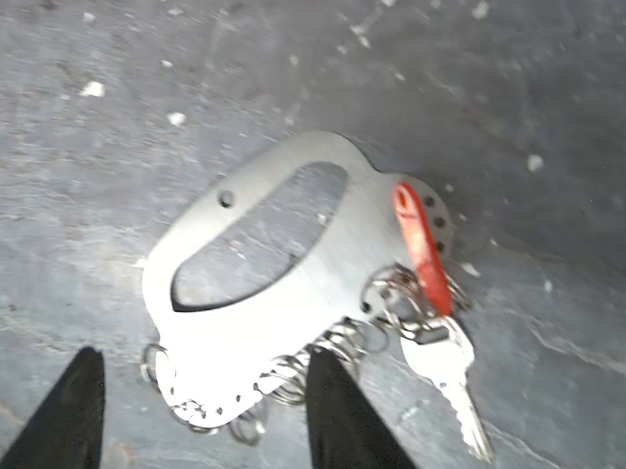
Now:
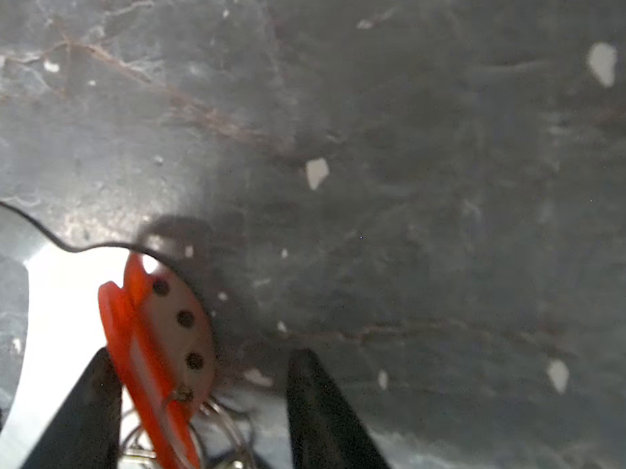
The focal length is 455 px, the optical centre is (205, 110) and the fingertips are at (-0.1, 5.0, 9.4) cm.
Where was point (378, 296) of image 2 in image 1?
[555, 236]
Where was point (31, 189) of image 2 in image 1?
[365, 134]
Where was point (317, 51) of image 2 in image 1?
[549, 104]
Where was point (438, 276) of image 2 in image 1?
[593, 233]
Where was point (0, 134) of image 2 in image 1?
[357, 101]
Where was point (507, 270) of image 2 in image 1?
out of view
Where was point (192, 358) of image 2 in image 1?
[439, 245]
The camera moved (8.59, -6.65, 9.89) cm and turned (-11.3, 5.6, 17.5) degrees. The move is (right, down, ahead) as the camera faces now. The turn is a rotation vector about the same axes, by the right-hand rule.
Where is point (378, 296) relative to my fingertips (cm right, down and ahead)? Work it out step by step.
Match in image 1: (555, 236)
Lens distortion: small
With the camera's turn undone = (555, 236) rotated by (11.3, -5.6, -17.5) degrees = (492, 45)
Disparity in y = 45 - 296 = -251 px
Pixels from centre = 45 - 110 = -65 px
Depth = (focal length * move down - pixels from centre * move ahead) / disparity = (455 * (-6.65) - (-65) * 9.89) / (-251) = (-3025.75 - (-642.85)) / (-251) = -2382.9 / (-251) = 9.5 cm
Right of the camera ≈ 3.7 cm
Down from the camera ≈ 3.7 cm
Offset = (right, down, depth) - fingertips = (3.7, 3.7, 9.5) - (-0.1, 5.0, 9.4) = (3.8, -1.3, 0.1) cm
Between the fingers? maybe
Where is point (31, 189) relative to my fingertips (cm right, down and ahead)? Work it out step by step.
Match in image 1: (365, 134)
Lens distortion: small
With the camera's turn undone = (365, 134) rotated by (11.3, -5.6, -17.5) degrees = (306, 3)
Disparity in x = 306 - 31 = 275 px
Pixels from centre = 306 - 205 = 101 px
Depth = (focal length * move right - pixels from centre * move ahead) / disparity = (455 * 8.59 - 101 * 9.89) / 275 = (3908.45 - 998.89) / 275 = 2909.56 / 275 = 10.6 cm
Right of the camera ≈ -4.0 cm
Down from the camera ≈ 1.7 cm
Offset = (right, down, depth) - fingertips = (-4.0, 1.7, 10.6) - (-0.1, 5.0, 9.4) = (-3.9, -3.3, 1.2) cm
Between the fingers? no
